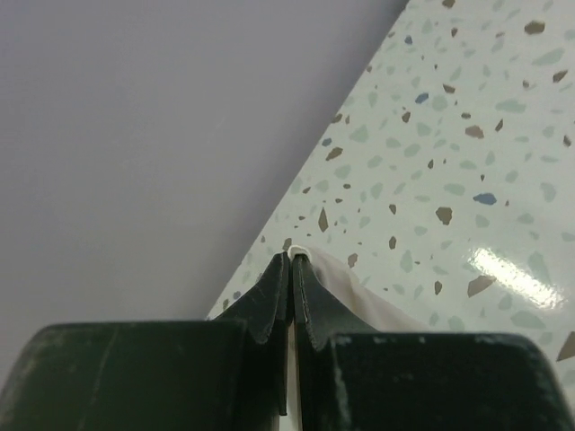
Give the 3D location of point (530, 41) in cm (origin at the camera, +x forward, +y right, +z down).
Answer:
(33.8, 22.8, -17.4)

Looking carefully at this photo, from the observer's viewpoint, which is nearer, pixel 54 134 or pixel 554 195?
pixel 554 195

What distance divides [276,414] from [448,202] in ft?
1.038

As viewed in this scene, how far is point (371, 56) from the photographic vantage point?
0.498 m

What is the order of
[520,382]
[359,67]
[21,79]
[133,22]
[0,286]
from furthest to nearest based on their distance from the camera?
[359,67] > [0,286] > [133,22] > [21,79] > [520,382]

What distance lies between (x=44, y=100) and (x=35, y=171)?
7.3cm

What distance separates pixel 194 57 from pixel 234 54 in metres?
0.047

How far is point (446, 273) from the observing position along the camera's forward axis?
324mm

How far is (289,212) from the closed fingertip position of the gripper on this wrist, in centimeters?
33.4

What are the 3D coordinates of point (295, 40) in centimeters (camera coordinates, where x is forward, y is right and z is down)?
(43.6, 0.1, -22.4)

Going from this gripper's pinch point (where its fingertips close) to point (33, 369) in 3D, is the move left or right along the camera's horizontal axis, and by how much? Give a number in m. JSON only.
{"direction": "left", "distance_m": 0.022}

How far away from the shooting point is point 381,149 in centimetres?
41.5

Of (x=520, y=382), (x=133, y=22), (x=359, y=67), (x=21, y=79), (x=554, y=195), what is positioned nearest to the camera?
(x=520, y=382)

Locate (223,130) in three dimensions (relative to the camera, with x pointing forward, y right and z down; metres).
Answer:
(0.440, -0.089, -0.113)

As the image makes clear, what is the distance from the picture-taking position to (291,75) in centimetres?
45.7

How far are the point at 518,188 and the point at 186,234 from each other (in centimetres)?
39.1

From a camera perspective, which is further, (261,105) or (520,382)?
(261,105)

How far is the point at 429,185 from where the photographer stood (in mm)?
361

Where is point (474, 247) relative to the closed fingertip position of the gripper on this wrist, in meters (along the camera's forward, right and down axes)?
(0.166, 0.163, 0.006)

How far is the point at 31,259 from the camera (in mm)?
388

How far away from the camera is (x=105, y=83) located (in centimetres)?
34.7

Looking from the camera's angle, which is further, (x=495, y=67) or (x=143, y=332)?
(x=495, y=67)

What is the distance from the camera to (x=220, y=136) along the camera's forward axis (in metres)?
0.443

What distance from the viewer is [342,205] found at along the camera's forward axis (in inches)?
16.82

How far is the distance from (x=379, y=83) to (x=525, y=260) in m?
0.275

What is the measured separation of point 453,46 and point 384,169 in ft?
0.516

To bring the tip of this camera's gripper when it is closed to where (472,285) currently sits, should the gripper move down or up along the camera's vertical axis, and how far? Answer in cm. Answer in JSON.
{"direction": "down", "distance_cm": 3.8}
